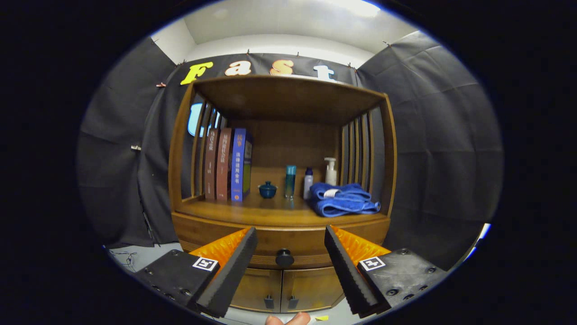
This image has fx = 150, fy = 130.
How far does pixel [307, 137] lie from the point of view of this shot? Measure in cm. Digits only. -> 64.5
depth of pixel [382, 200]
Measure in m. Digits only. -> 0.340
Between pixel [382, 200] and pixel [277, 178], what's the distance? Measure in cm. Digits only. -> 42.6
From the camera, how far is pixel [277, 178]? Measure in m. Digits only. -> 0.629
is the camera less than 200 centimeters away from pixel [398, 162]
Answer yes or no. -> Yes
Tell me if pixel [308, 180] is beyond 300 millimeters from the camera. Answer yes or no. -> Yes
